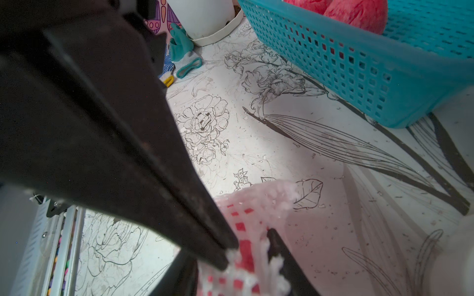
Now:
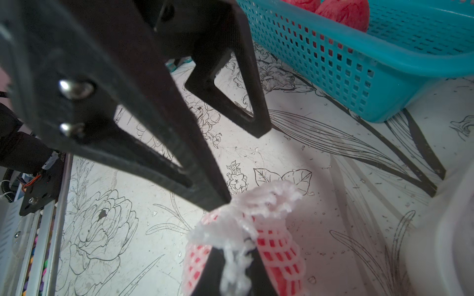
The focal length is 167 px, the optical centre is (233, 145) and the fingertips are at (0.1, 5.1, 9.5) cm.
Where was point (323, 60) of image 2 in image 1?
[334, 63]
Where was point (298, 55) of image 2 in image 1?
[308, 57]
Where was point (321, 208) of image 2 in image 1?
[332, 223]
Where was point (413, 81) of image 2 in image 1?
[438, 85]
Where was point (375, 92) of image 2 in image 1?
[393, 97]
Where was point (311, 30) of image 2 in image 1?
[320, 33]
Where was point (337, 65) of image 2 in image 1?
[349, 68]
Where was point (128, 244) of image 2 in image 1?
[140, 250]
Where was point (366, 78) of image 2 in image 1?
[382, 82]
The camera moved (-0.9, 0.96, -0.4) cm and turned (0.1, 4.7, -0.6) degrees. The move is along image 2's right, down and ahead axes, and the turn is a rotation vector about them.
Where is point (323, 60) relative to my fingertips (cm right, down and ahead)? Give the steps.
In image 1: (334, 63)
Lens distortion: small
With the camera's turn undone = (334, 63) rotated by (-0.1, -4.7, 0.6) degrees = (317, 68)
Parallax in y = 68 - 60 = 8 px, too small to triangulate
Estimated depth ≈ 18.3 cm
Right of the camera ≈ 9.9 cm
Down from the camera ≈ -8.7 cm
Offset = (right, down, depth) - fingertips = (9.9, -8.7, 18.3) - (0.1, 5.1, 9.5) = (9.8, -13.8, 8.8) cm
Between the fingers? no
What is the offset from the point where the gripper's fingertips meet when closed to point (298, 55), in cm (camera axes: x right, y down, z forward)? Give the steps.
In image 1: (308, 57)
Lens distortion: small
With the camera's turn undone = (308, 57) rotated by (-0.1, -4.7, 0.6) degrees = (293, 61)
Parallax in y = 61 - 55 = 6 px, too small to triangulate
Estimated depth ≈ 21.8 cm
Right of the camera ≈ 8.6 cm
Down from the camera ≈ -11.0 cm
Offset = (right, down, depth) - fingertips = (8.6, -11.0, 21.8) - (0.1, 5.1, 9.5) = (8.5, -16.1, 12.3) cm
Between the fingers? no
